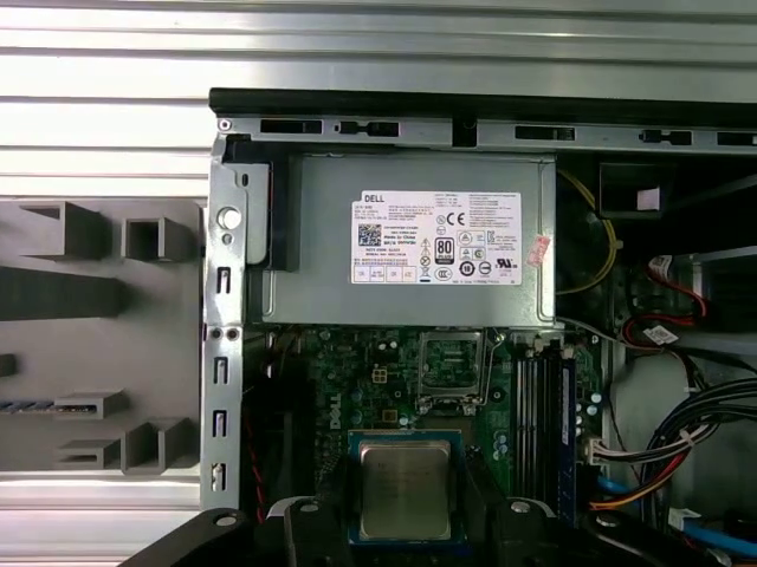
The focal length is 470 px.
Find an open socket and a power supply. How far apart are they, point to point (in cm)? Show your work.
Open socket: at (452, 367), depth ≈ 35.2 cm
Power supply: at (409, 241), depth ≈ 21.3 cm
Difference across the image ≈ 9.1 cm
Depth difference = 35.2 - 21.3 = 13.9 cm
Total distance = √(difference across the image² + depth difference²) = √(9.1² + 13.9²) = 16.6 cm
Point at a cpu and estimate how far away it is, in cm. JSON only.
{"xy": [407, 494], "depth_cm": 15.0}
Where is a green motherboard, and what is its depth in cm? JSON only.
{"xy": [379, 353], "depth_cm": 35.1}
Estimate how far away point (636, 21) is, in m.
0.383
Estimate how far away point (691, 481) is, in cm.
37.0
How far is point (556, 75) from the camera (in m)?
0.380
